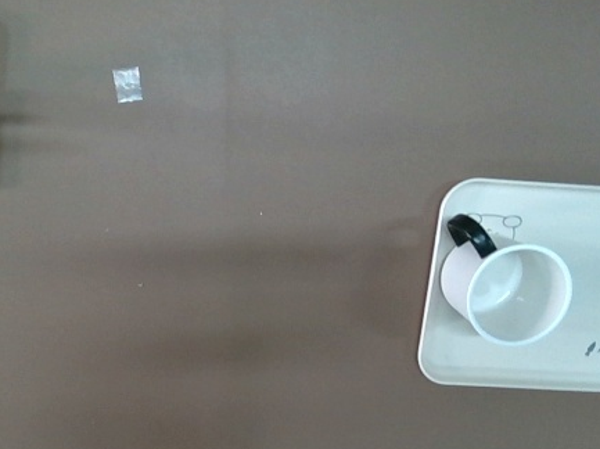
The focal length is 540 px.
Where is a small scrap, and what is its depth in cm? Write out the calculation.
Position in the image: (128, 86)
Endpoints: (125, 68), (130, 102)
Apparent size = √((130 − 125)² + (102 − 68)²) = 34 px
Actual size ≈ 3.1 cm
Depth = focal length × actual size / apparent size = 540 × 3.1 / 34 = 49.2 cm
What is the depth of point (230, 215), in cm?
53.7
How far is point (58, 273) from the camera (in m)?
0.550
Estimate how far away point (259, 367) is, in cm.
58.1
